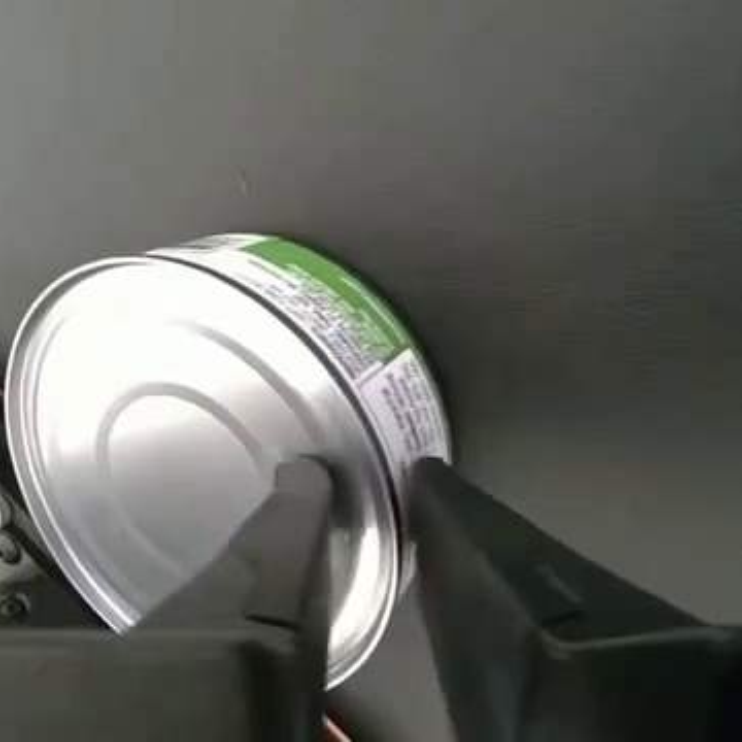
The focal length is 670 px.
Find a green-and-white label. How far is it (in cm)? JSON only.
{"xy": [349, 324], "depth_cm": 10.1}
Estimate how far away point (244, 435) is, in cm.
10.4
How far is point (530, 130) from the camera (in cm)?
9.7
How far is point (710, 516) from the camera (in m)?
0.102
